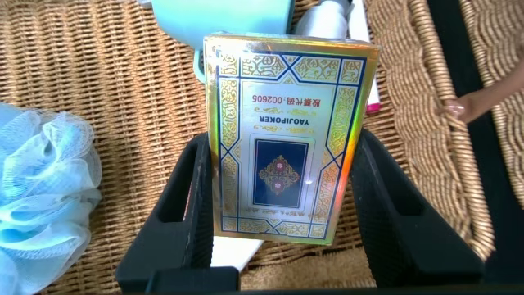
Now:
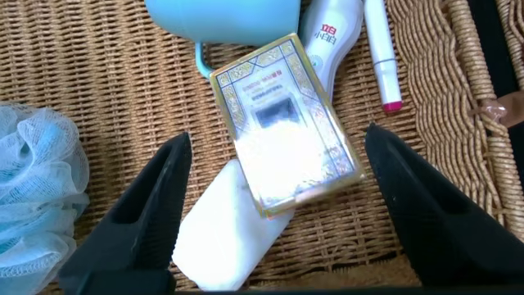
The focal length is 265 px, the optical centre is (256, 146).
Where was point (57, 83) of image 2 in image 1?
[70, 90]
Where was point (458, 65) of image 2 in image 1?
[425, 70]
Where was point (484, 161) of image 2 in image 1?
[449, 153]
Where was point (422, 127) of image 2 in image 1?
[400, 125]
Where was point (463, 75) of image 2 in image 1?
[429, 79]
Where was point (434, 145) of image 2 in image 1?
[410, 141]
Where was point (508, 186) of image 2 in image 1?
[467, 173]
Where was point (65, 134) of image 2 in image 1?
[83, 135]
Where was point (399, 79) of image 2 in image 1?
[379, 83]
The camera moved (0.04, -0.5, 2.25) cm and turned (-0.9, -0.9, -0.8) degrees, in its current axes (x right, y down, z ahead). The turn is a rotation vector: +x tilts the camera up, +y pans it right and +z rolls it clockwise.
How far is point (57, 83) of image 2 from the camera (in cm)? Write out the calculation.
In image 1: (70, 90)
Lens distortion: small
Corrected for the turn = (70, 90) rotated by (0.9, 0.9, 0.8) degrees = (76, 84)
Disparity in x = 76 - 57 = 19 px
Pixels from centre = 76 - 256 = -180 px
Depth = (focal length * move right - pixels from centre * move ahead) / disparity = (265 * 0.04 - (-180) * 2.25) / 19 = (10.6 - (-405)) / 19 = 415.6 / 19 = 21.9 cm
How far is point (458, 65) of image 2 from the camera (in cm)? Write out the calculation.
In image 1: (425, 70)
Lens distortion: small
Corrected for the turn = (425, 70) rotated by (0.9, 0.9, 0.8) degrees = (433, 67)
Disparity in x = 433 - 458 = -25 px
Pixels from centre = 433 - 256 = 177 px
Depth = (focal length * move right - pixels from centre * move ahead) / disparity = (265 * 0.04 - 177 * 2.25) / (-25) = (10.6 - 398.25) / (-25) = -387.65 / (-25) = 15.5 cm
